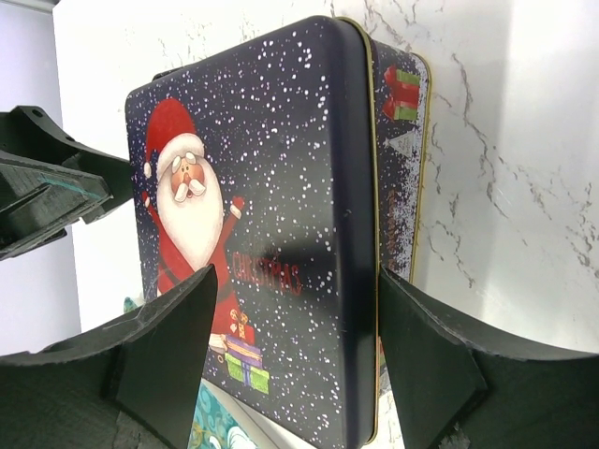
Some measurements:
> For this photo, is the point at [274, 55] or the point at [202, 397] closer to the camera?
the point at [274, 55]
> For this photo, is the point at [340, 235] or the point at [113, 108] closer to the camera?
the point at [340, 235]
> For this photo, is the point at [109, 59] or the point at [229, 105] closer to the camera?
the point at [229, 105]
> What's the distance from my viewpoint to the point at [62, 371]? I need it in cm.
5.2 cm
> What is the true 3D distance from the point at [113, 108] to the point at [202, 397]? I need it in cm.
35.1 cm
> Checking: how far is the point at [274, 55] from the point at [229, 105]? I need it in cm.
3.0 cm
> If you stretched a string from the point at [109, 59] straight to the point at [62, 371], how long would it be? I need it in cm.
48.5 cm
